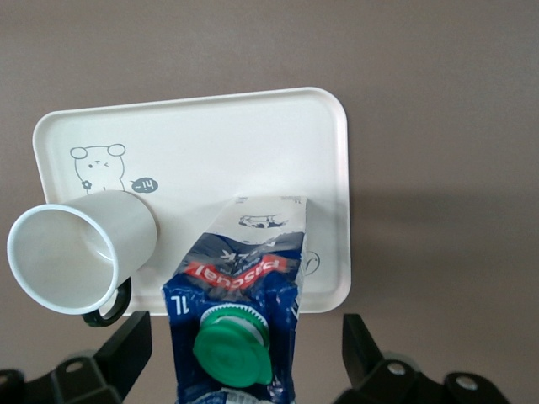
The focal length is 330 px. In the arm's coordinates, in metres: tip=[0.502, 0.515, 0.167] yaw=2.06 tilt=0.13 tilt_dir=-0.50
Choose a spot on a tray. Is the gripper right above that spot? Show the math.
Tray: pixel (188, 155)
Going straight down, the gripper lands at: (250, 321)
Error right in the image: about -0.088 m
Error up in the image: about 0.076 m
Image right, in the arm's axes = (cos(yaw), sin(yaw)) = (cos(2.06), sin(2.06)) = (-0.470, 0.883)
Image up, in the arm's axes = (-sin(yaw), cos(yaw)) = (-0.883, -0.470)
Move = error right * image right + error up * image up = -0.088 * (-0.470, 0.883) + 0.076 * (-0.883, -0.470) = (-0.026, -0.113) m
Goal = tip + move = (0.502, 0.515) + (-0.026, -0.113) = (0.476, 0.402) m
Length of the move = sqrt((-0.026)^2 + (-0.113)^2) = 0.116 m
Lined up (within 0.02 m)? 0.116 >= 0.02, so no
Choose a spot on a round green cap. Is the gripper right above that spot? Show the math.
Round green cap: pixel (232, 338)
Going straight down, the gripper lands at: (250, 321)
Error right in the image: about -0.001 m
Error up in the image: about 0.012 m (measured parallel to the ground, though from here the point appears below the landing spot)
Image right, in the arm's axes = (cos(yaw), sin(yaw)) = (cos(2.06), sin(2.06)) = (-0.470, 0.883)
Image up, in the arm's axes = (-sin(yaw), cos(yaw)) = (-0.883, -0.470)
Move = error right * image right + error up * image up = -0.001 * (-0.470, 0.883) + 0.012 * (-0.883, -0.470) = (-0.010, -0.007) m
Goal = tip + move = (0.502, 0.515) + (-0.010, -0.007) = (0.492, 0.508) m
Length of the move = sqrt((-0.010)^2 + (-0.007)^2) = 0.012 m
Lined up (within 0.02 m)? 0.012 < 0.02, so yes
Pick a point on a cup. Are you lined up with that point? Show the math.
Cup: pixel (76, 252)
Going straight down, the gripper lands at: (250, 321)
Error right in the image: about -0.200 m
Error up in the image: about -0.017 m (measured parallel to the ground, though from here the point appears above the landing spot)
Image right, in the arm's axes = (cos(yaw), sin(yaw)) = (cos(2.06), sin(2.06)) = (-0.470, 0.883)
Image up, in the arm's axes = (-sin(yaw), cos(yaw)) = (-0.883, -0.470)
Move = error right * image right + error up * image up = -0.200 * (-0.470, 0.883) + (-0.017) * (-0.883, -0.470) = (0.109, -0.169) m
Goal = tip + move = (0.502, 0.515) + (0.109, -0.169) = (0.611, 0.346) m
Length of the move = sqrt(0.109^2 + (-0.169)^2) = 0.201 m
Lined up (within 0.02 m)? 0.201 >= 0.02, so no
